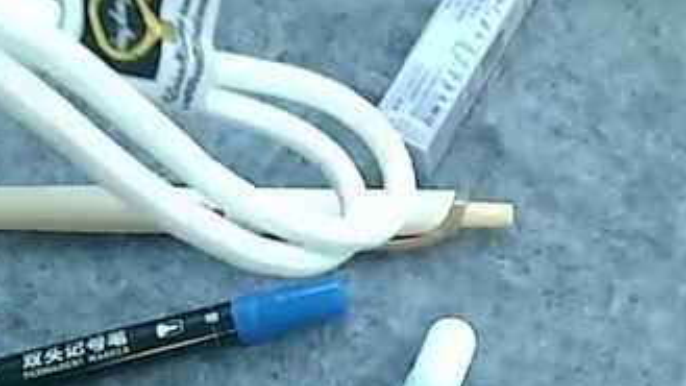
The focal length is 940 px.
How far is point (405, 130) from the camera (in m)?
0.211
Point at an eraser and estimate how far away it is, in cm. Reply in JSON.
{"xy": [434, 90], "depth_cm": 21.3}
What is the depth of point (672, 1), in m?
0.232
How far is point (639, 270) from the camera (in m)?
0.215
